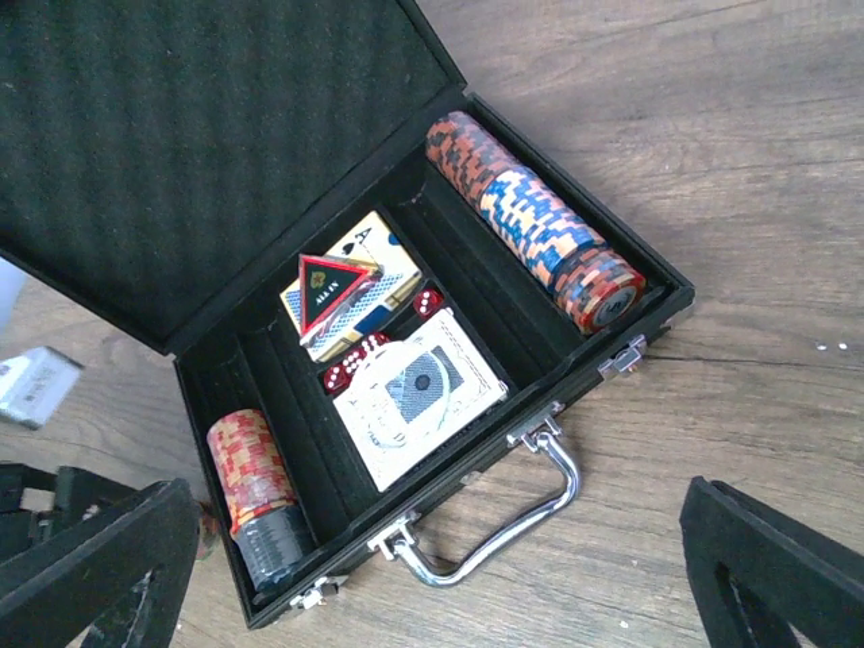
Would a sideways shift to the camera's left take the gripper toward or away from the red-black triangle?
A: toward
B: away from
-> A
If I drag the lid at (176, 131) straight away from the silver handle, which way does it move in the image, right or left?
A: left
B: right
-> A
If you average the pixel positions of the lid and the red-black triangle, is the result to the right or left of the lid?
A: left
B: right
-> B
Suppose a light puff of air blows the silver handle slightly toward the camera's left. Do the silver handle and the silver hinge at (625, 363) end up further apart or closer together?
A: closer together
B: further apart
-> B
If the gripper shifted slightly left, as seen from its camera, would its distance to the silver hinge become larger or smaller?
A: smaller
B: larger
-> B
